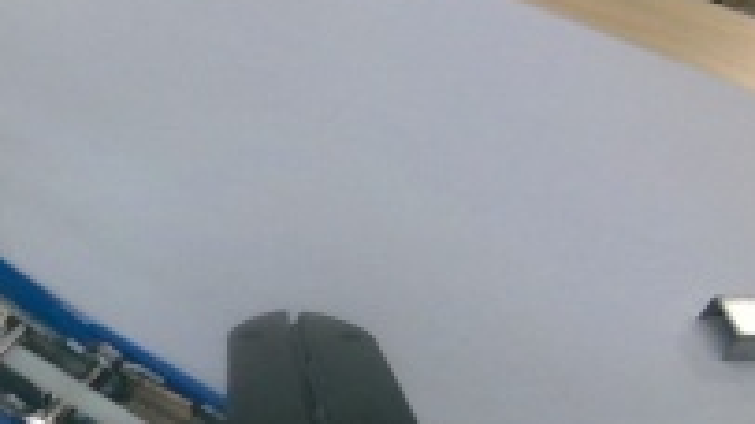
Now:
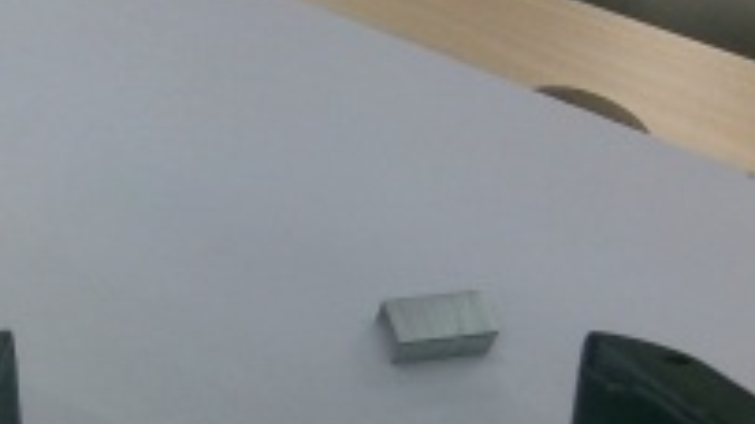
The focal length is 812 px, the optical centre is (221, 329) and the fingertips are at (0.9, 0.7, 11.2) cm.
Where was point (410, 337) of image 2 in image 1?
[750, 331]
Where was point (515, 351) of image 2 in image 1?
out of view
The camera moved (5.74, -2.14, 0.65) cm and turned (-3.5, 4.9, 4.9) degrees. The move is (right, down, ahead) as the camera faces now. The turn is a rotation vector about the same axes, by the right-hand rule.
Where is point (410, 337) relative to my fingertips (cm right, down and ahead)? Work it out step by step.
Same point in image 1: (750, 331)
Lens distortion: small
Corrected for the turn = (750, 331) rotated by (3.5, -4.9, -4.9) degrees = (654, 242)
Disparity in x = 654 − 410 = 244 px
Pixels from centre = 654 − 221 = 433 px
Depth = (focal length × move right − pixels from centre × move ahead) / disparity = (812 × 5.74 − 433 × 0.65) / 244 = (4660.88 − 281.45) / 244 = 4379.43 / 244 = 17.9 cm
Right of the camera = (x − centre x) × depth / focal length = (410 − 221) × 17.9 / 812 = 4.2 cm
Down from the camera = (y − centre y) × depth / focal length = (337 − 329) × 17.9 / 812 = 0.2 cm
From the fingertips = (right, down, depth) − fingertips = (4.2, 0.2, 17.9) − (0.9, 0.7, 11.2) = (3.3, -0.5, 6.7) cm
Between the fingers? no
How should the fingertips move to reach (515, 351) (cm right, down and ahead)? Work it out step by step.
Same point in image 1: out of view, so can't triangulate
Estimated depth ≈ 18.6 cm
Right of the camera = (x − centre x) × depth / focal length = (515 − 221) × 18.6 / 812 = 6.7 cm
Down from the camera = (y − centre y) × depth / focal length = (351 − 329) × 18.6 / 812 = 0.5 cm
From the fingertips = (right, down, depth) − fingertips = (6.7, 0.5, 18.6) − (0.9, 0.7, 11.2) = (5.8, -0.2, 7.4) cm
Between the fingers? no
